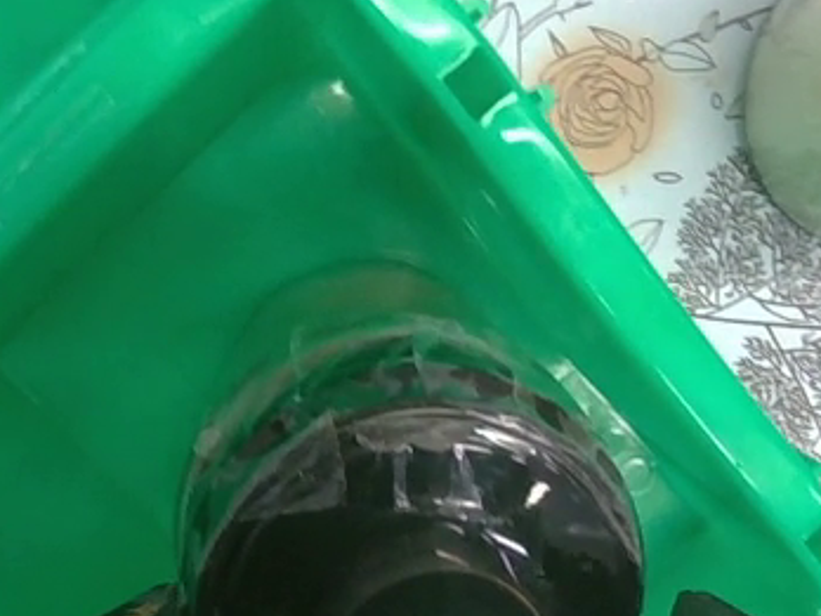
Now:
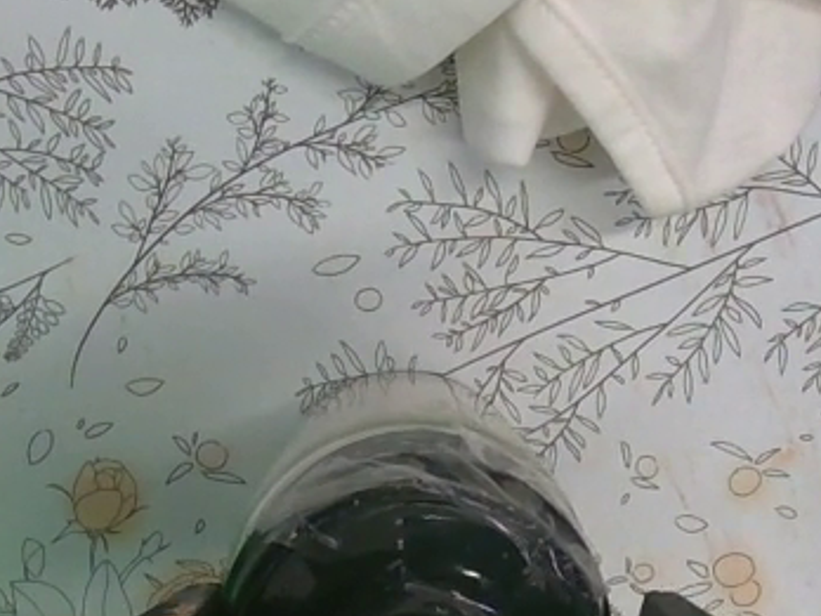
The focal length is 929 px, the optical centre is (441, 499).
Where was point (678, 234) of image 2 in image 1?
out of view
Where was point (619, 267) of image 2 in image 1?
out of view
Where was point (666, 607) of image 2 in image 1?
on the gripper
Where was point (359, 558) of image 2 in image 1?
moved
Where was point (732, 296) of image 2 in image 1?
out of view
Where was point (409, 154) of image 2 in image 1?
out of view
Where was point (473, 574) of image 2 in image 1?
moved
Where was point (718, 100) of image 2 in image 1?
out of view
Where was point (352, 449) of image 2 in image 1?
moved
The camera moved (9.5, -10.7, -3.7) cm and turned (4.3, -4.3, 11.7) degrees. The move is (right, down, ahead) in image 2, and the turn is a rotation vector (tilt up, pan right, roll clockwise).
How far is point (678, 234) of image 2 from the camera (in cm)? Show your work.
Match in image 1: out of view, so can't triangulate
Depth ≈ 22.6 cm
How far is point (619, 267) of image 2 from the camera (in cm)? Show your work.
Match in image 1: out of view, so can't triangulate
Depth ≈ 22.7 cm
